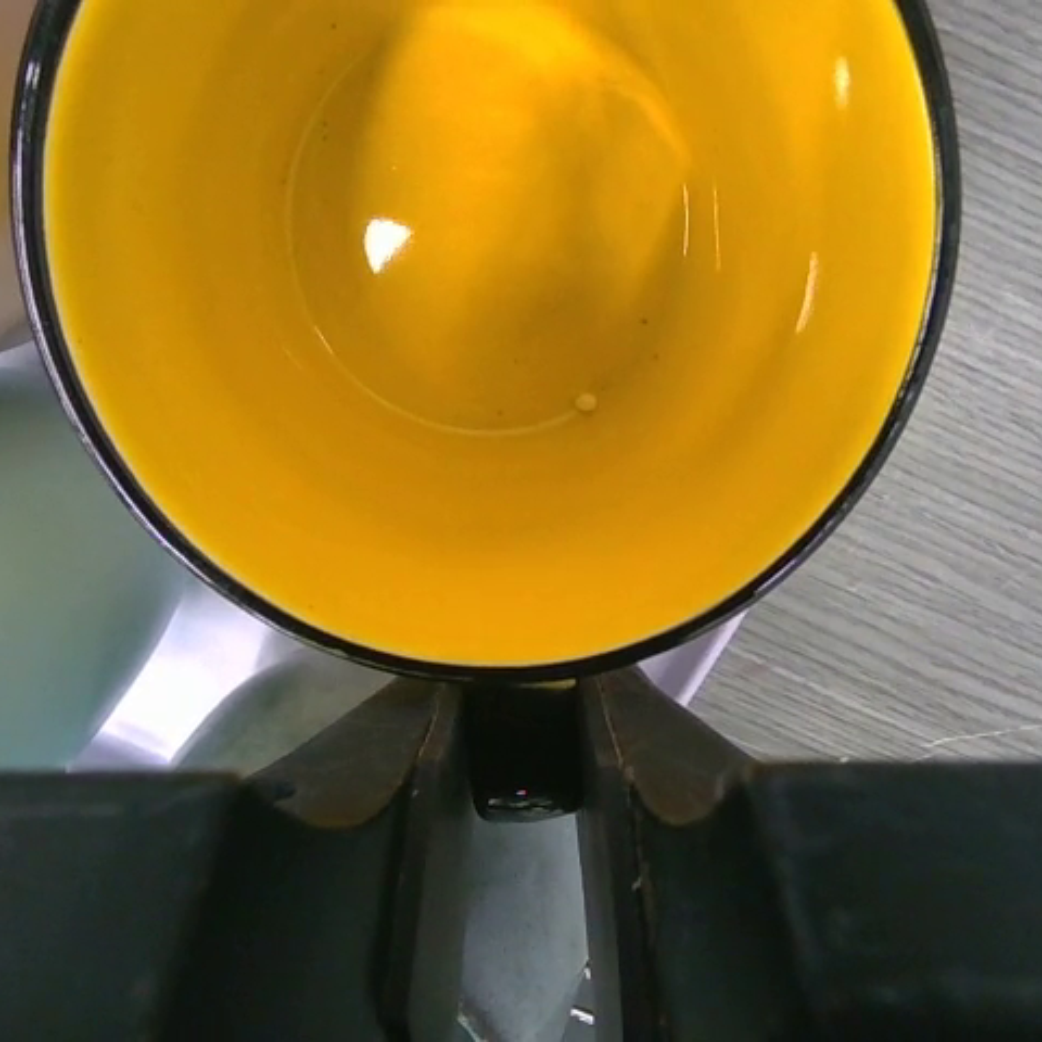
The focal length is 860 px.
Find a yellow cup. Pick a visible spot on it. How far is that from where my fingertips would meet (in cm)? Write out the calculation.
Where the fingertips would meet: pixel (525, 633), depth ≈ 14.9 cm
Yellow cup: pixel (489, 331), depth ≈ 14.7 cm
Forward = object depth - fingertip depth = 14.7 - 14.9 = -0.2 cm
Right of the fingertips ≈ -0.6 cm
Down from the fingertips ≈ -5.2 cm
Straight-line distance = √(forward² + right² + down²) = √((-0.2)² + (-0.6)² + (-5.2)²) = 5.2 cm
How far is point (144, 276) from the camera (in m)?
0.094
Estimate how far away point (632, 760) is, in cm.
8.2
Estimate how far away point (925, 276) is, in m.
0.083
